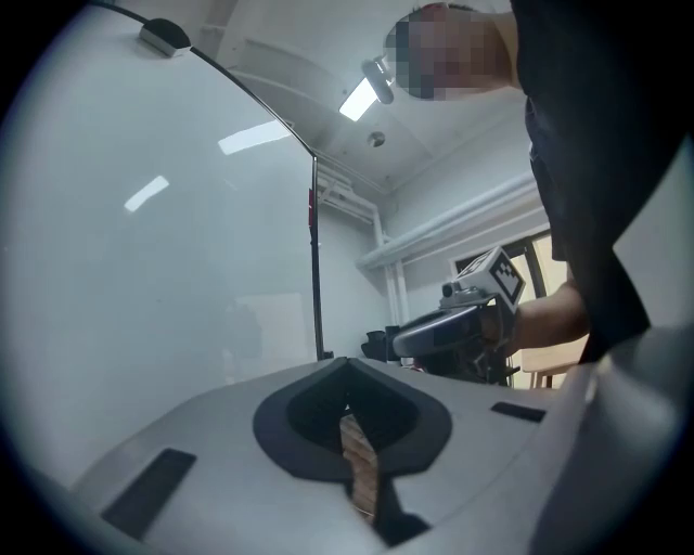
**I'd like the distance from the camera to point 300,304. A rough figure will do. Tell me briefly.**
Roughly 306mm from the viewpoint.

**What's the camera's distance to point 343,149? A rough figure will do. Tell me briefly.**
Roughly 1813mm from the viewpoint.

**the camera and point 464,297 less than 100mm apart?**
nope

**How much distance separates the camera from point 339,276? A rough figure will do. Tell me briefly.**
Its depth is about 2048mm.

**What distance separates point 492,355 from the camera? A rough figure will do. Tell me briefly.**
Approximately 135mm.

